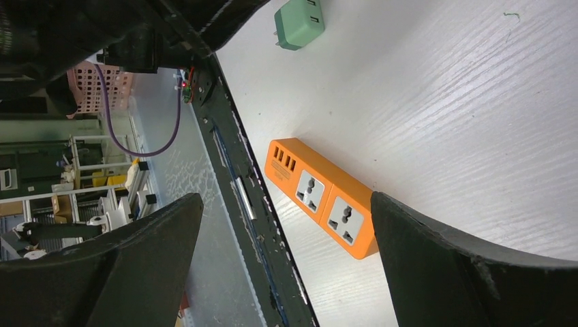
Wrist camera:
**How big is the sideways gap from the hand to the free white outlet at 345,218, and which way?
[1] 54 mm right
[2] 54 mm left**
1

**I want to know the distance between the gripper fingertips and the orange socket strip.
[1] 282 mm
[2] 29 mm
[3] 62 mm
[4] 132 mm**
4

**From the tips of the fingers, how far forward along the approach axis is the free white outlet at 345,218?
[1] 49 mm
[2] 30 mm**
1

